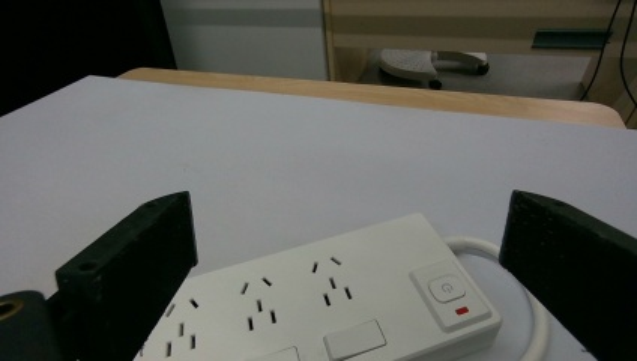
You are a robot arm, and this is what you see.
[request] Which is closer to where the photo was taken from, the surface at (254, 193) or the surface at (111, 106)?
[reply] The surface at (254, 193).
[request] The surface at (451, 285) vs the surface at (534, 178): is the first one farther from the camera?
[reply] Nope.
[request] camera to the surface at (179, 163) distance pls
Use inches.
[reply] 13.5 inches.
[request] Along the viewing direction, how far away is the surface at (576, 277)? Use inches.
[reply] 2.8 inches.
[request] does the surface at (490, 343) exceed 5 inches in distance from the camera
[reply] Yep.
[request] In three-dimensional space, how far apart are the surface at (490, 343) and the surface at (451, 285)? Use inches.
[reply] 1.5 inches.
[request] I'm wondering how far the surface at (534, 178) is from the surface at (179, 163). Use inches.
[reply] 13.2 inches.
